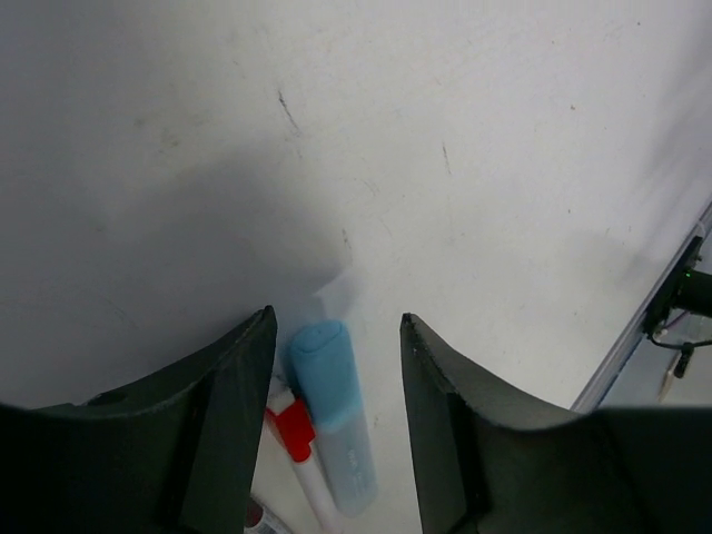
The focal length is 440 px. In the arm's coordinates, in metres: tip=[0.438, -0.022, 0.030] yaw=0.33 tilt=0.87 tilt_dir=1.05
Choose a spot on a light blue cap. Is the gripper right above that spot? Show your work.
Light blue cap: pixel (319, 350)
Spot straight below the gripper: (306, 304)
Offset right in the picture: about -0.002 m
Offset up in the picture: about -0.015 m
Picture right, in the arm's axes = (cos(yaw), sin(yaw)) = (cos(0.33), sin(0.33)) = (0.946, 0.324)
Picture up, in the arm's axes = (-sin(yaw), cos(yaw)) = (-0.324, 0.946)
Move = offset right * picture right + offset up * picture up = -0.002 * (0.946, 0.324) + (-0.015) * (-0.324, 0.946) = (0.003, -0.015) m
New position = tip + move = (0.438, -0.022) + (0.003, -0.015) = (0.441, -0.037) m
Length of the move = sqrt(0.003^2 + (-0.015)^2) = 0.015 m
Lined up (within 0.02 m)? 0.015 < 0.02, so yes
